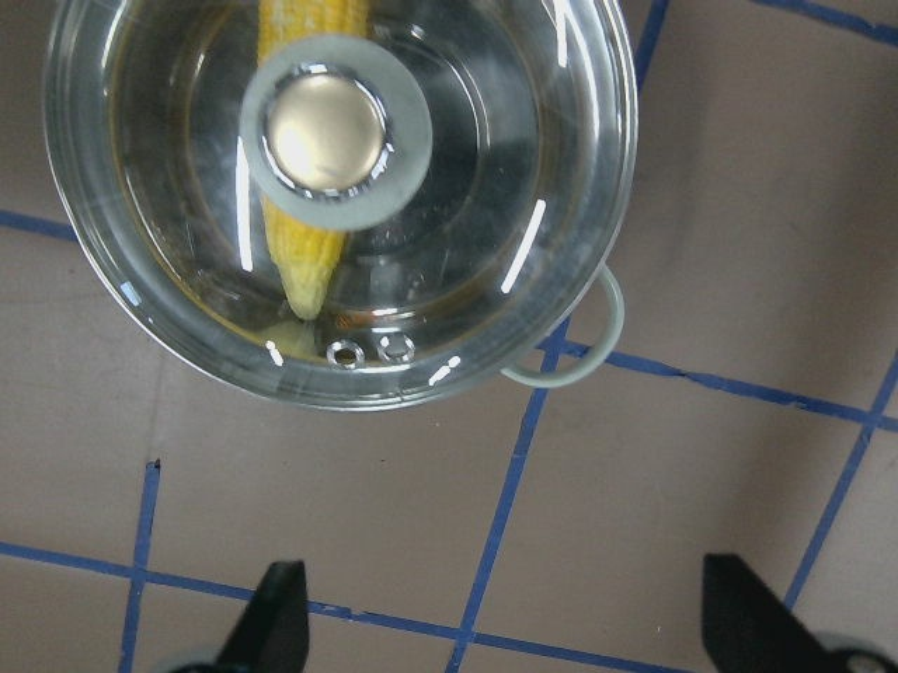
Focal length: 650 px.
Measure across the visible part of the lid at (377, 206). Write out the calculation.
Actual size ~ 25.7 cm
Edge pixels: (63, 206), (627, 206)
Apparent size = 627 - 63 = 564 px
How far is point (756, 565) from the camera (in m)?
0.499
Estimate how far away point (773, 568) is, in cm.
50.0
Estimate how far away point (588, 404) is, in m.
0.462
